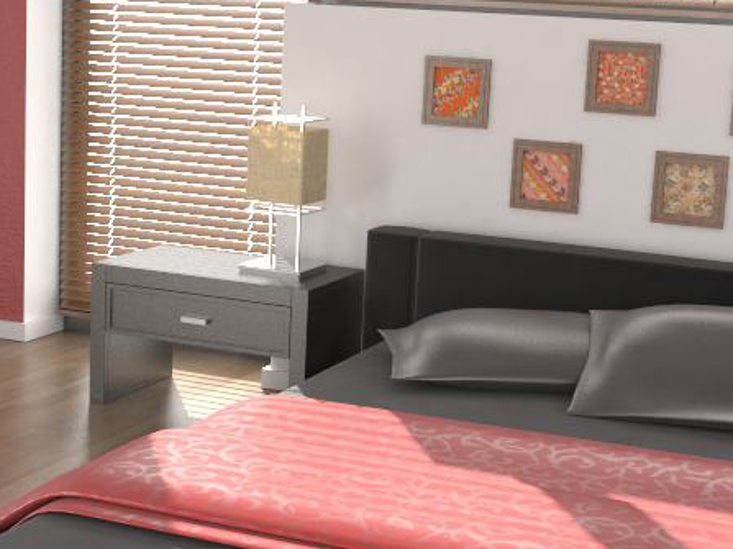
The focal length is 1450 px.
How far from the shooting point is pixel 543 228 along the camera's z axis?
418cm

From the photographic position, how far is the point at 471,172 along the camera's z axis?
424 cm

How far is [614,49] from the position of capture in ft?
13.2

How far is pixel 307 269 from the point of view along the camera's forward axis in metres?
4.21

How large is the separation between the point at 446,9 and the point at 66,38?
138cm

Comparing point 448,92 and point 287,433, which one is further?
point 448,92

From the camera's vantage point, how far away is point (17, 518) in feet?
8.62

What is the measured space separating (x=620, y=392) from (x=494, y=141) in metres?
1.14

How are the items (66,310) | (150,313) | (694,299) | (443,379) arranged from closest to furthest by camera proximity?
(443,379)
(694,299)
(150,313)
(66,310)

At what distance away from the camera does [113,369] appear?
4.36 m

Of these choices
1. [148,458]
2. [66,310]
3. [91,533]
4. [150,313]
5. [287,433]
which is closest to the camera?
[91,533]

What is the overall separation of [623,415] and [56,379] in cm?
204

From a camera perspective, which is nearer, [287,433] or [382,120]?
[287,433]

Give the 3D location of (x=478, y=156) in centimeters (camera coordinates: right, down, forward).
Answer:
(32, -34, 422)

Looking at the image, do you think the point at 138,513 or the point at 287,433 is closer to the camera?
the point at 138,513

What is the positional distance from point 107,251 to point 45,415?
1024 millimetres

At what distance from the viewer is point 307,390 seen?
3402 mm

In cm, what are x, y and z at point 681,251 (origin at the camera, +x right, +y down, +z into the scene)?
(88, -6, 403)

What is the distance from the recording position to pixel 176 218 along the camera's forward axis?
16.3 feet

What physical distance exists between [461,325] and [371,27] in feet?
3.76

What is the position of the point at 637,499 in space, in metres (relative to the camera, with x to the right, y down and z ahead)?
(0.50, 0.41, 2.66)

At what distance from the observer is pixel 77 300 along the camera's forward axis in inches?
204

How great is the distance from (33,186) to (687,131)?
2.28 meters
